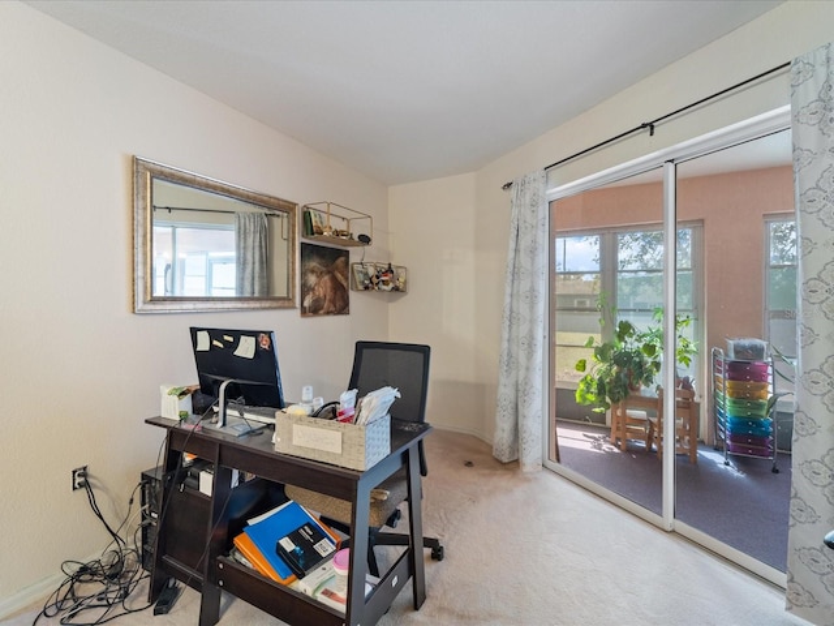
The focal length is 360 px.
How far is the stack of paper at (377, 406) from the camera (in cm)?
119.3
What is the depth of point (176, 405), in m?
1.585
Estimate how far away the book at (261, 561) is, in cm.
136.1
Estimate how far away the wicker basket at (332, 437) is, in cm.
119.9
